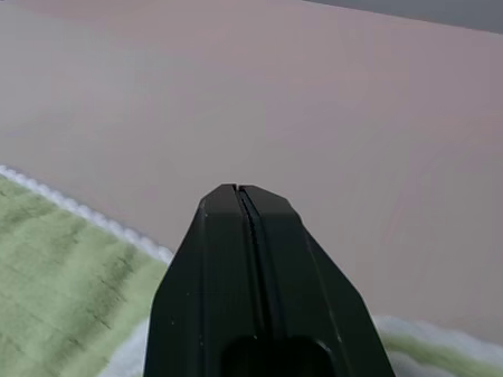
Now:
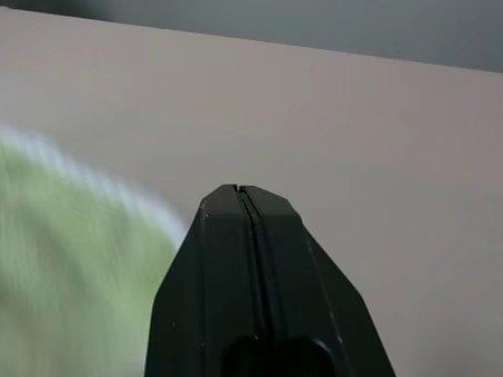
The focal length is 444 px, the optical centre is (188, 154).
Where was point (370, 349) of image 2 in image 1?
on the gripper
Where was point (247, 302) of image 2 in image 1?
on the gripper
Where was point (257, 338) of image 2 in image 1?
on the gripper
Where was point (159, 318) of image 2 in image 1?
on the gripper
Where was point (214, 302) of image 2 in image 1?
on the gripper
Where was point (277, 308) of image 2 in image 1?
on the gripper
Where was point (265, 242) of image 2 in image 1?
on the gripper
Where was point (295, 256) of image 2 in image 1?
on the gripper
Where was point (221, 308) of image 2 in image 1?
on the gripper
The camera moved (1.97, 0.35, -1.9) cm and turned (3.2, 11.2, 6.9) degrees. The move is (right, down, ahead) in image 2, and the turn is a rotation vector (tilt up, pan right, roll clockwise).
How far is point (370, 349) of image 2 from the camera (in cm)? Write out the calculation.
In image 1: it moves with the camera, so can't triangulate
Estimated depth ~ 5.9 cm
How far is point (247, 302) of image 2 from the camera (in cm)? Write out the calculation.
In image 1: it moves with the camera, so can't triangulate
Estimated depth ~ 6.1 cm
